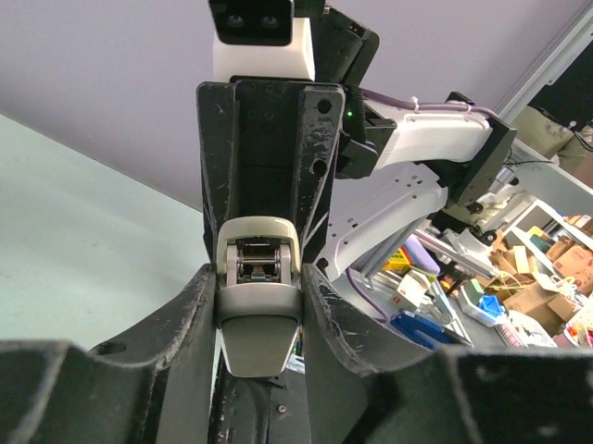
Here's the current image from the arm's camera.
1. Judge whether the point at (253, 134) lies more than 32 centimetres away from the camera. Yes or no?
No
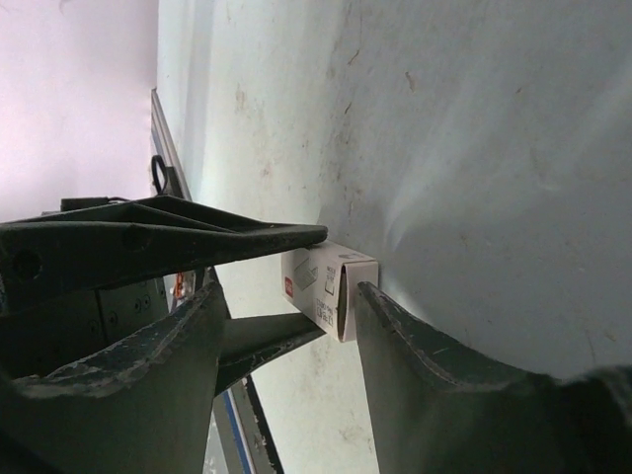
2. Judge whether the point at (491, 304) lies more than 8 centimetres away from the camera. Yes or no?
Yes
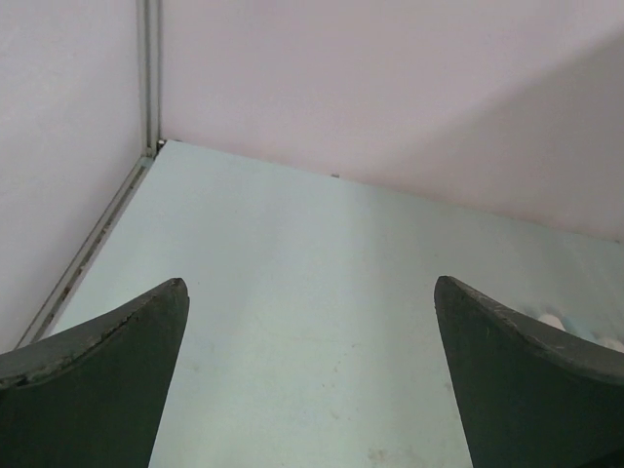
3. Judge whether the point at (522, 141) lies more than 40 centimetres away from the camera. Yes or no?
Yes
